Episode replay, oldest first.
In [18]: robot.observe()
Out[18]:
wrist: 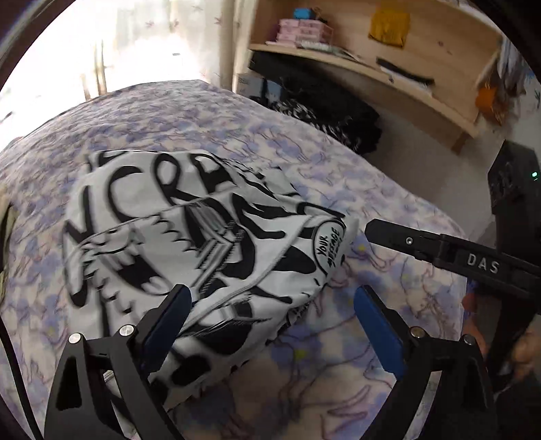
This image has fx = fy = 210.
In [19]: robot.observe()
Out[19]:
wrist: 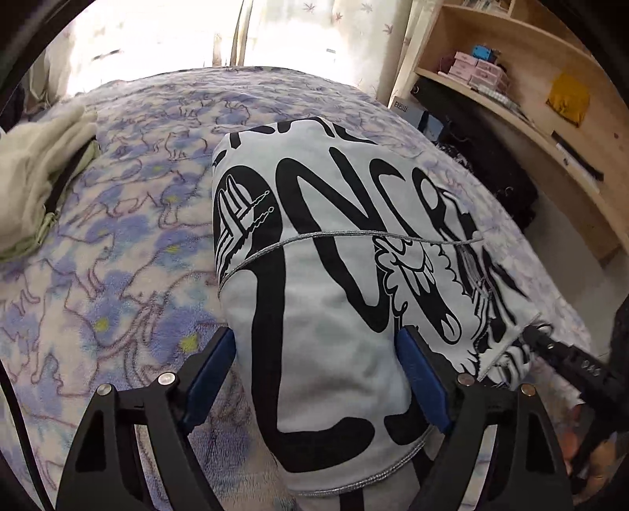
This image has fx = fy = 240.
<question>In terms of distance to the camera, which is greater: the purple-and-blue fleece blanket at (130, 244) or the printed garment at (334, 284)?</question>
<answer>The purple-and-blue fleece blanket</answer>
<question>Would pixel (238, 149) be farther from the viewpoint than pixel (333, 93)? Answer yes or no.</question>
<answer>No</answer>
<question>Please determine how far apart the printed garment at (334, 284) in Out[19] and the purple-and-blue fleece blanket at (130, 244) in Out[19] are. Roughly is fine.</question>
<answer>8 inches</answer>
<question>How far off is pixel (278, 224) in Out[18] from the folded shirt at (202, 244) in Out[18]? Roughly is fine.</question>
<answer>3 inches</answer>
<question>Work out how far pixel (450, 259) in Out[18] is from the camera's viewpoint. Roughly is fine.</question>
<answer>4 inches</answer>
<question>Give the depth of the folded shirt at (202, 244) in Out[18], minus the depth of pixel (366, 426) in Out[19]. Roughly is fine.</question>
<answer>4 inches</answer>
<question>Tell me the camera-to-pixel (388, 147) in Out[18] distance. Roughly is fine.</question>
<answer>37 inches</answer>
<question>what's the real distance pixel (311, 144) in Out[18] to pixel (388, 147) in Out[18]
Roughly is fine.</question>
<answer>28 inches</answer>
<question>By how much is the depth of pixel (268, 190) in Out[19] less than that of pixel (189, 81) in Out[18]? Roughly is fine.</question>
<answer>28 inches</answer>
